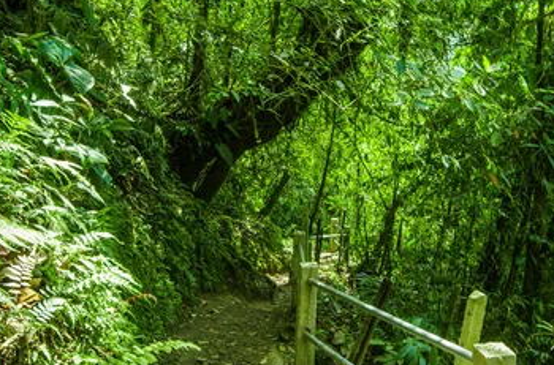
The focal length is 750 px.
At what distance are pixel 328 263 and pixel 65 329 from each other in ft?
35.4

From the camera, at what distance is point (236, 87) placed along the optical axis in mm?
7502

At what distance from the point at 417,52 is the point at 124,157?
3315mm

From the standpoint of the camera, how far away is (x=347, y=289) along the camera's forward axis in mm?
10327

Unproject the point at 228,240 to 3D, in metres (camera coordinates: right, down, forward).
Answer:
(-0.66, 0.81, 10.56)

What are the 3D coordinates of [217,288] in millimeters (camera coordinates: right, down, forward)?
(-745, 1342, 9650)

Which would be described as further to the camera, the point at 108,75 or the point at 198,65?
the point at 198,65

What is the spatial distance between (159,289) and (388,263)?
4.10m

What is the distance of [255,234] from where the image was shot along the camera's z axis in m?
11.6

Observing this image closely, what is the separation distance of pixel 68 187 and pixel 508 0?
4.84m

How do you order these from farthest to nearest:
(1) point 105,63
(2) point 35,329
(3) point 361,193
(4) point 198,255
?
(3) point 361,193, (4) point 198,255, (1) point 105,63, (2) point 35,329

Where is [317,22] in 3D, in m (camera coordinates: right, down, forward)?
(0.36, -1.43, 6.72)

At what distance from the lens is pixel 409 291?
901 cm

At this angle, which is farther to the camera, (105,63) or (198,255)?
(198,255)

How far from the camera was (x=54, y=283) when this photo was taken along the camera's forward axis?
3412 millimetres

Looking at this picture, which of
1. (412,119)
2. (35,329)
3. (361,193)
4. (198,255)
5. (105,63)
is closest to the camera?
(35,329)

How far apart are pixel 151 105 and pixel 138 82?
28cm

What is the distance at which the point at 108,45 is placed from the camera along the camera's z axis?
6542 millimetres

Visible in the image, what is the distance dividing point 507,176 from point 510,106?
4.53 ft

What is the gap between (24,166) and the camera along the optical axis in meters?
4.20

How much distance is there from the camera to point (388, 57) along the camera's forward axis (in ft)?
20.8

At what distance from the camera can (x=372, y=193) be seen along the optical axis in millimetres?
12334

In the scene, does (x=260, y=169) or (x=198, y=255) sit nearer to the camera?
(x=198, y=255)
